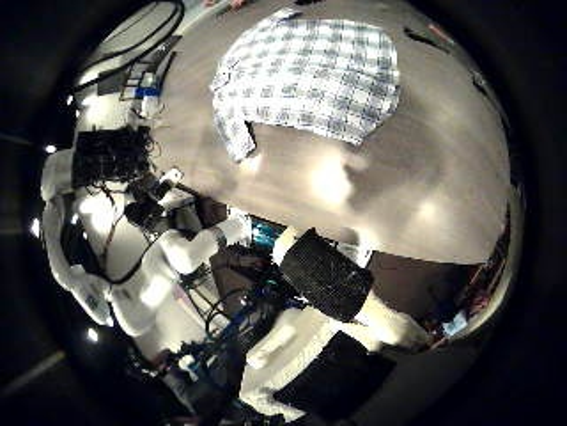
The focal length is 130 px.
In this image, the depth of the point at x=220, y=217 is roughly 1828mm.
From the point at x=199, y=162 to the point at x=378, y=208 it is 621mm.
The actual distance between the point at x=178, y=302 and the point at x=305, y=222 is close to 5184mm.
In camera coordinates, the point at x=378, y=208 has a depth of 252mm.
In camera coordinates, the point at x=199, y=162 has a depth of 482mm.
Of the point at x=364, y=178 and the point at x=305, y=222, the one sitting further away is the point at x=305, y=222.
